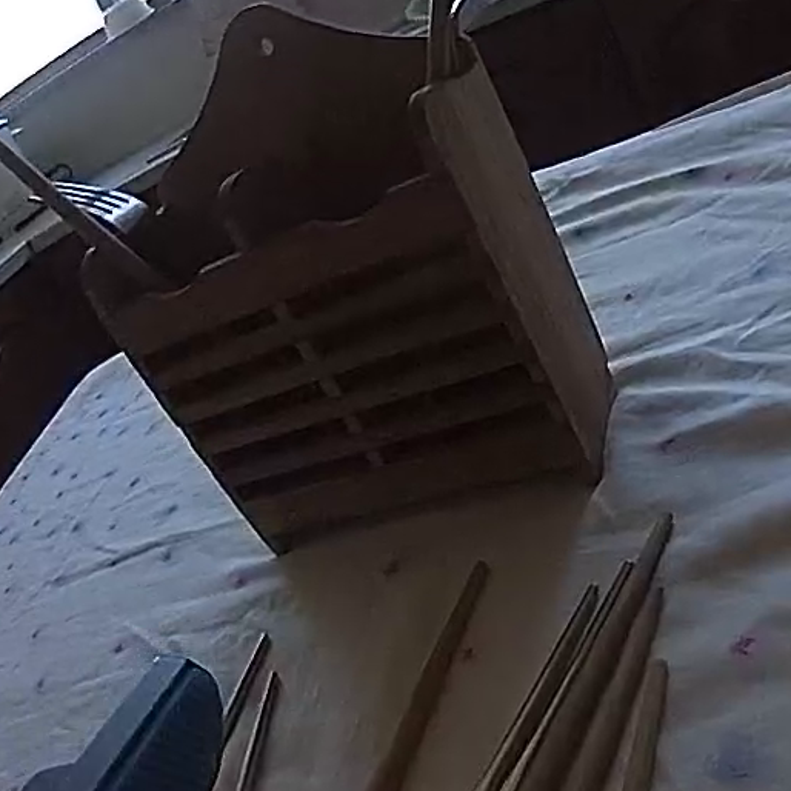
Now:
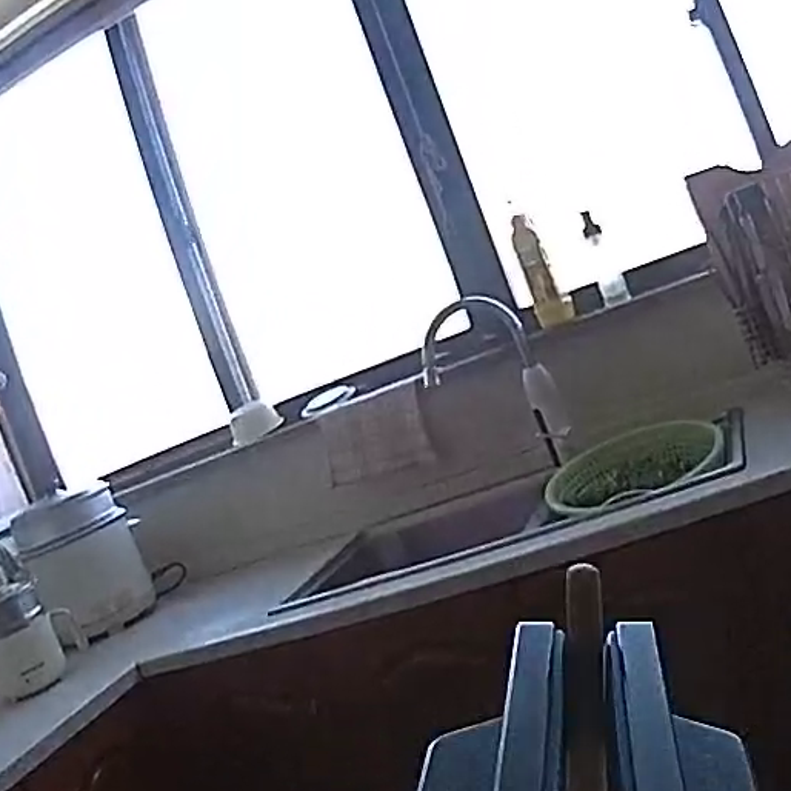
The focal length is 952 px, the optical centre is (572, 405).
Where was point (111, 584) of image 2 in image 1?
[0, 190]
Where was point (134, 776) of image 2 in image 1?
[34, 349]
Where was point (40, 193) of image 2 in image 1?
out of view
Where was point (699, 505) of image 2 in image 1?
out of view
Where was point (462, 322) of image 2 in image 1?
out of view
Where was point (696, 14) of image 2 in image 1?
out of view
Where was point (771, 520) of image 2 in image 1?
out of view
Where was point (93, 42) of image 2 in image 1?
out of view
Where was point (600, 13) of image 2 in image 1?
out of view
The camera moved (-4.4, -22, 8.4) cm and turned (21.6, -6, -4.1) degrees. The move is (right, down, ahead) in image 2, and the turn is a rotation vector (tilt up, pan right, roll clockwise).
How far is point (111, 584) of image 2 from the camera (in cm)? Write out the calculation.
In image 1: (0, 190)
Lens distortion: too large to triangulate
Depth by eye ≈ 176.5 cm
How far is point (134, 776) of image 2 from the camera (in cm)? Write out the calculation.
In image 1: (34, 349)
Lens distortion: too large to triangulate
Depth by eye ≈ 136.2 cm
